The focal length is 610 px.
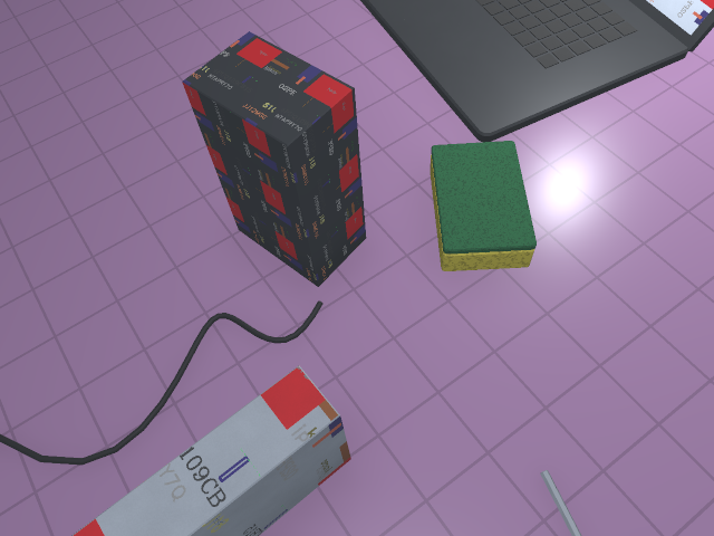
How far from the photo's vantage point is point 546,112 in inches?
22.46

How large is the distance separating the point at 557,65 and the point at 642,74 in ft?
0.268

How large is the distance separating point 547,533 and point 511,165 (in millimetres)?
280

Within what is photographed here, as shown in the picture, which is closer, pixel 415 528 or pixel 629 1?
pixel 415 528

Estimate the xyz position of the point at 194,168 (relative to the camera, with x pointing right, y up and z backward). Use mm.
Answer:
(-152, 93, -572)

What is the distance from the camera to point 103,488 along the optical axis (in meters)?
0.422

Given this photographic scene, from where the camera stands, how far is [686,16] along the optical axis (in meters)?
0.601

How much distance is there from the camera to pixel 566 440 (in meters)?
0.421

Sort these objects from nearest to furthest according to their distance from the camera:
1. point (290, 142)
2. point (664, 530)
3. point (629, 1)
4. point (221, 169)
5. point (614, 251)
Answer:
point (290, 142) → point (664, 530) → point (221, 169) → point (614, 251) → point (629, 1)

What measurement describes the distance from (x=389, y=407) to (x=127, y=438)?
18.8 centimetres

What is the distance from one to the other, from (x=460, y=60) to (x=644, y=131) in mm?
187

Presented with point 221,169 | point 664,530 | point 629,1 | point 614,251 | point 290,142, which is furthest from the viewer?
point 629,1

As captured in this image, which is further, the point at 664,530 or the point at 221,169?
the point at 221,169

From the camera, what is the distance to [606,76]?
1.929 feet

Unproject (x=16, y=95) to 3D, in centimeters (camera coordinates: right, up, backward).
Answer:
(-35.6, 18.0, -64.0)

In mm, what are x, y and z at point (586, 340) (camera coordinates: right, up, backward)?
(172, -54, -459)

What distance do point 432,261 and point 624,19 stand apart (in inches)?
13.81

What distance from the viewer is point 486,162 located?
0.513 m

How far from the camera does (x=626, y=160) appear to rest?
548 millimetres

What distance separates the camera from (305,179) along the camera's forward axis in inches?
15.41

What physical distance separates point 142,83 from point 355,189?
319mm

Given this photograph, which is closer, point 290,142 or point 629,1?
point 290,142

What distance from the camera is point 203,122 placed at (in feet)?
1.361
